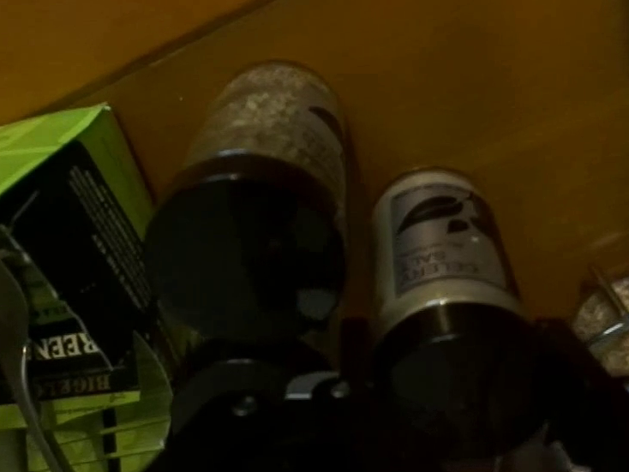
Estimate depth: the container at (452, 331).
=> 0.146 m
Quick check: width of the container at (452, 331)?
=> 0.037 m
